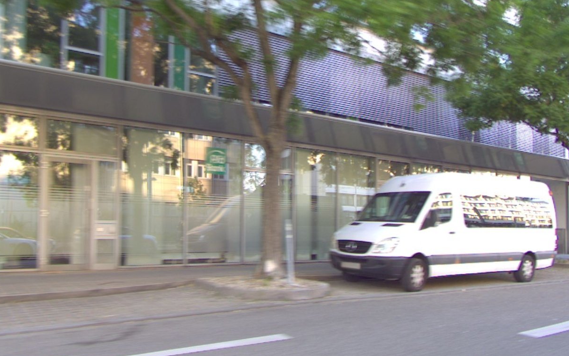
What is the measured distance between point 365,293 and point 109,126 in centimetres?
732

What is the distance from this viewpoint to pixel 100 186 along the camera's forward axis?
1124 cm

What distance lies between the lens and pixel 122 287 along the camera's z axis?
8179 millimetres

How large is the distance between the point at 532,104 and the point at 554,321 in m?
7.97

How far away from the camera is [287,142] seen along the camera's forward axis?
14562 millimetres

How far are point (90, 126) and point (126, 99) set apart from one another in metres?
1.54

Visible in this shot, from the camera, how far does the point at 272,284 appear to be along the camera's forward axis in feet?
26.9

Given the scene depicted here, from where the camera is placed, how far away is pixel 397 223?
10085 millimetres

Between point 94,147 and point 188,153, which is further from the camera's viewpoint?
point 188,153

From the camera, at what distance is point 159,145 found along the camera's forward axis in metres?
12.3

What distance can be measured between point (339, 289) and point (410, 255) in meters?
1.81

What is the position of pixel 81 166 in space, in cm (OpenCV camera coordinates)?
(-484, -28, 1063)

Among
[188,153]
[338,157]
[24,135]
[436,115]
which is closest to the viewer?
[24,135]

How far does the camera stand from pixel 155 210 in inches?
470

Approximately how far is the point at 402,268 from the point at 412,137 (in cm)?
684

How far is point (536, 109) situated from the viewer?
44.0 ft

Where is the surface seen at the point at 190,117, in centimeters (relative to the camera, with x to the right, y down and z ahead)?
(-244, -149, 1189)

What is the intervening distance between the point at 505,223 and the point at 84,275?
9.94 meters

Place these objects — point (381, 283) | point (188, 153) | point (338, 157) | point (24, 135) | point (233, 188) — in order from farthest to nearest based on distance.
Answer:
point (338, 157) > point (188, 153) > point (233, 188) > point (24, 135) > point (381, 283)

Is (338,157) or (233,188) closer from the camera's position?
(233,188)

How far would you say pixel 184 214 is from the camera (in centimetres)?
1224

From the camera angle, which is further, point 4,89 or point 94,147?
point 94,147

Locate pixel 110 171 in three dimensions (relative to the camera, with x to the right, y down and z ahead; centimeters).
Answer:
(-442, -17, 1139)
